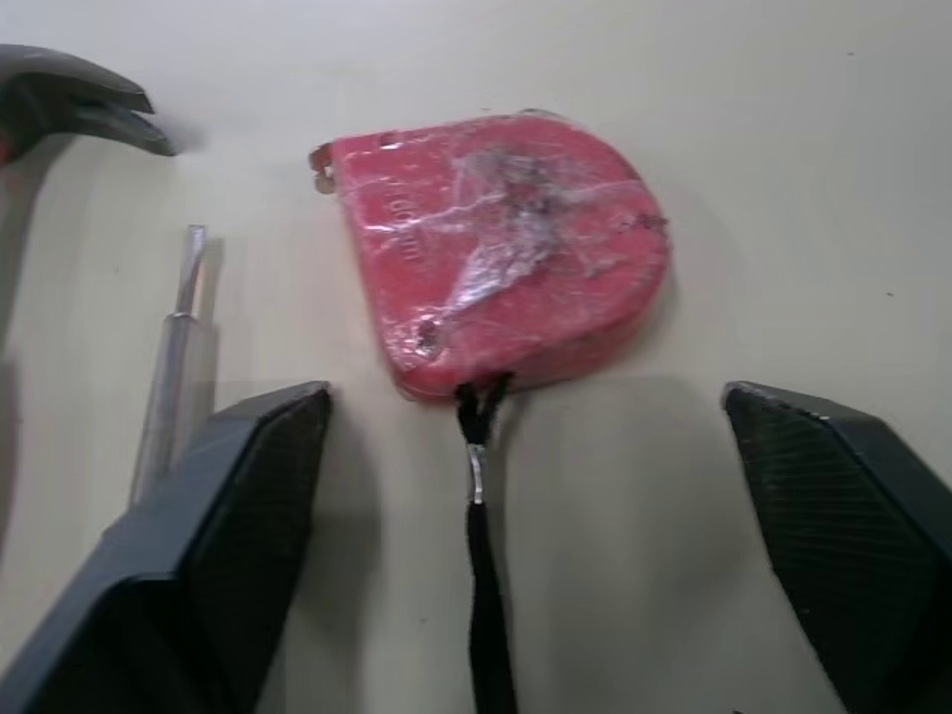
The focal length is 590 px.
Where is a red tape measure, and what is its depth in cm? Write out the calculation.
Position in the image: (499, 253)
Opposite edges: (360, 275), (666, 225)
Apparent span = √((666 - 360)² + (275 - 225)²) = 310 px
Real span ≈ 5.8 cm
Depth = focal length · real span / apparent span = 590 · 5.8 / 310 = 11.0 cm
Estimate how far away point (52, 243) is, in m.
0.114
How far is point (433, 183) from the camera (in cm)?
10.9
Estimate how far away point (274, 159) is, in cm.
13.0
